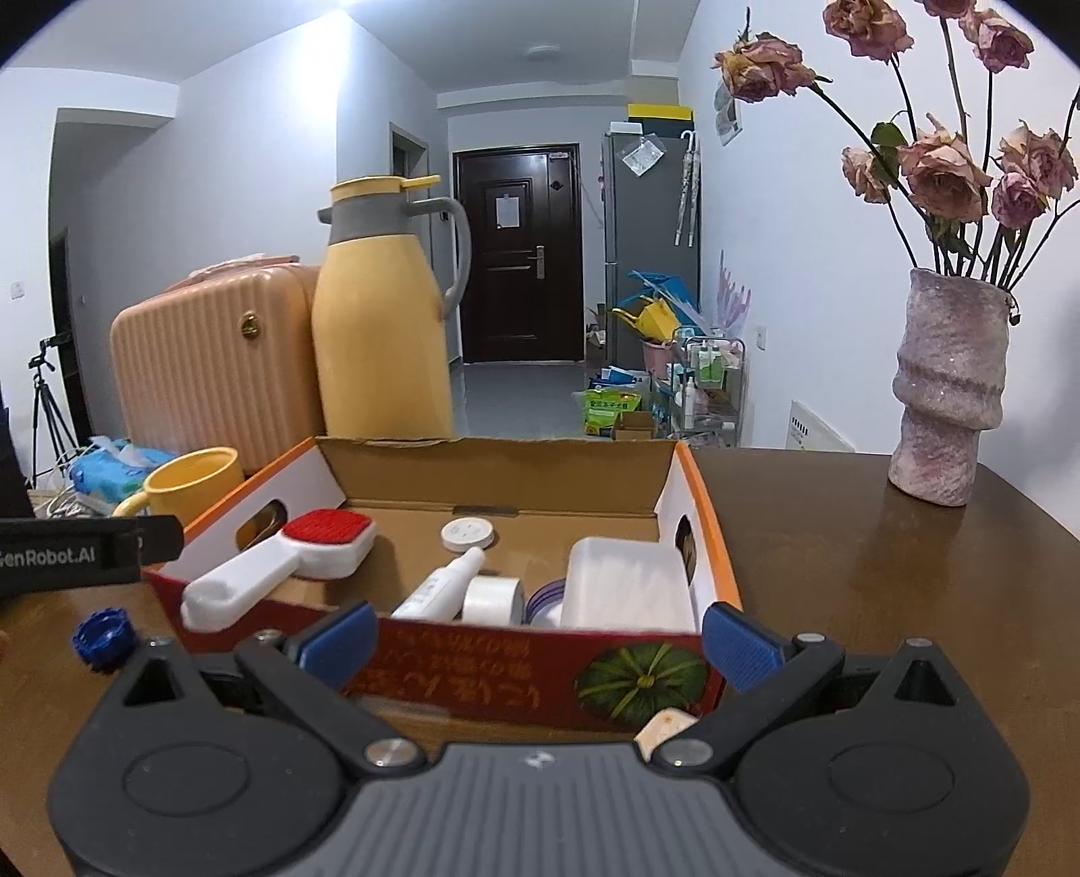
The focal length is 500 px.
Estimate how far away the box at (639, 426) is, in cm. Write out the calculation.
Actual span ≈ 18.8 cm
Edges: (613, 426), (655, 426)
Span in the image = 655 − 613 = 42 px
Distance from the camera = focal length × actual span ÷ span in the image = 500 × 18.8 ÷ 42 = 223.8 cm
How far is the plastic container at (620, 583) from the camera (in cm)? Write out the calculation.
Actual span ≈ 6.2 cm
Edges: (566, 582), (688, 587)
Span in the image = √((688 − 566)² + (587 − 582)²) = 122 px
Distance from the camera = focal length × actual span ÷ span in the image = 500 × 6.2 ÷ 122 = 25.4 cm
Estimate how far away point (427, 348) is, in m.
0.47
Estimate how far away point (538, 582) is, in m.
0.34
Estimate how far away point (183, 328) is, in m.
0.43
